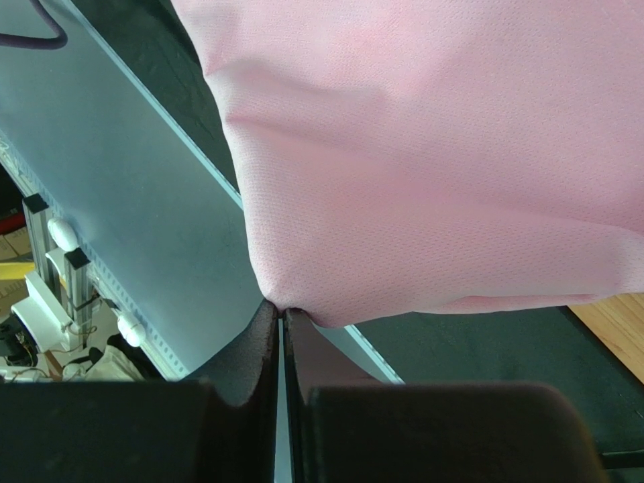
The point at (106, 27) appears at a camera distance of 30.4 cm.
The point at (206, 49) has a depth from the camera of 22.5 cm.
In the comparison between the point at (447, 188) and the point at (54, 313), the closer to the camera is the point at (447, 188).
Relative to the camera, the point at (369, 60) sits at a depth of 18.7 cm.
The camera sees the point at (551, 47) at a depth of 14.9 cm.
